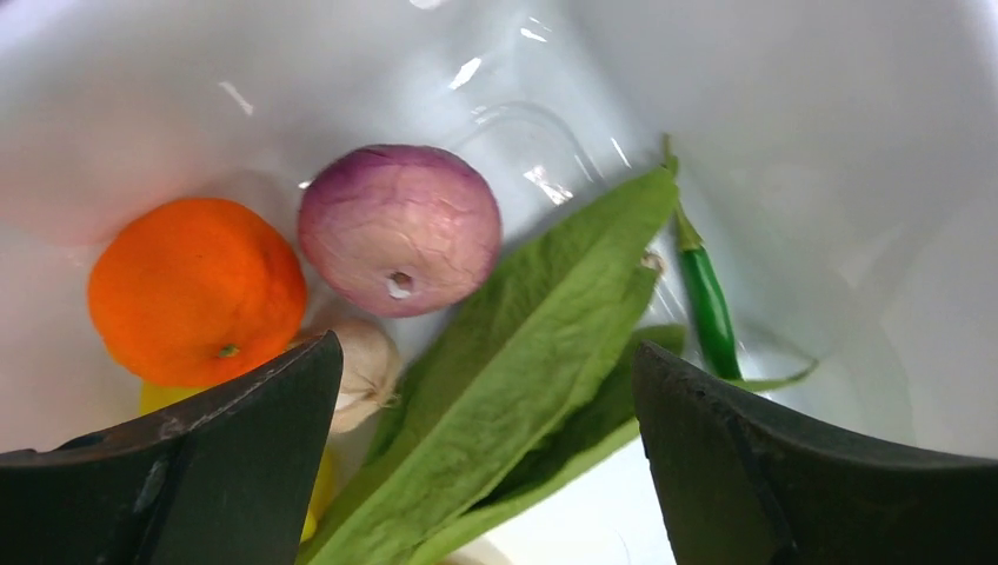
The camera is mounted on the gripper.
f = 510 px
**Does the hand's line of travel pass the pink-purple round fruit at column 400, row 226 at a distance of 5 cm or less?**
Yes.

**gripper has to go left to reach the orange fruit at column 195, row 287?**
Yes.

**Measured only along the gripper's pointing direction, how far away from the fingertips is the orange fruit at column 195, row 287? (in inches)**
0.9 in.

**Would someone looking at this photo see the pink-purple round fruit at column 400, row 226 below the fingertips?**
No.

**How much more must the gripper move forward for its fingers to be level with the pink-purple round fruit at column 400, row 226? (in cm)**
4.2 cm.

